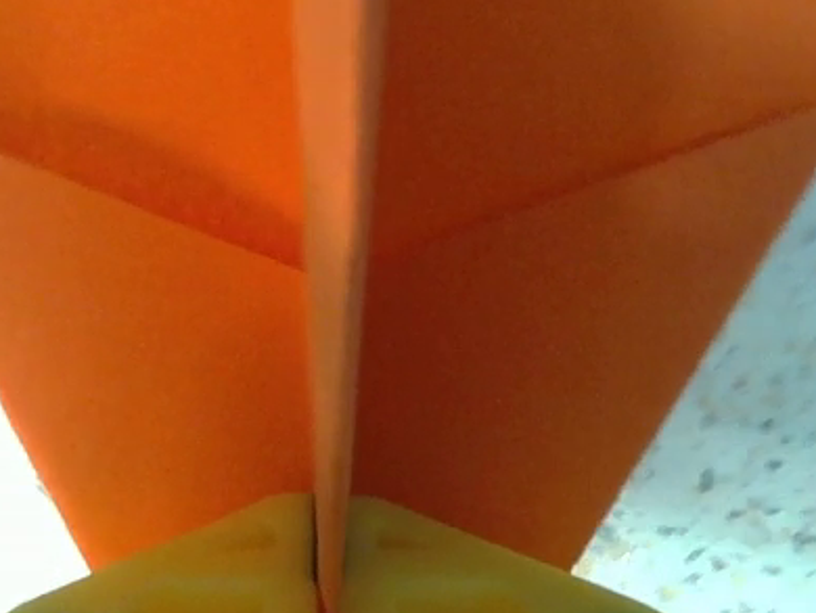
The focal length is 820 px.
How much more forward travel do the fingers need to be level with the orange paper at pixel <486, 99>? Approx. 16 mm
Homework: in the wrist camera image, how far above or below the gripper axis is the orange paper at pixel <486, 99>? 47 mm up
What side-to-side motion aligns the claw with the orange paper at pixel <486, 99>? 17 mm to the right
